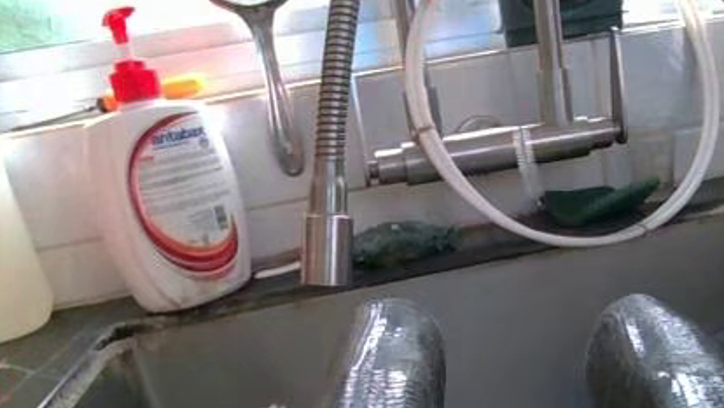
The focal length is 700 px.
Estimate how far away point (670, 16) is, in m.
0.531
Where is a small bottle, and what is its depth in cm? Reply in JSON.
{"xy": [168, 207], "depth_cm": 44.7}
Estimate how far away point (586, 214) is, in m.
0.496
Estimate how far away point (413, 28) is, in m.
0.452
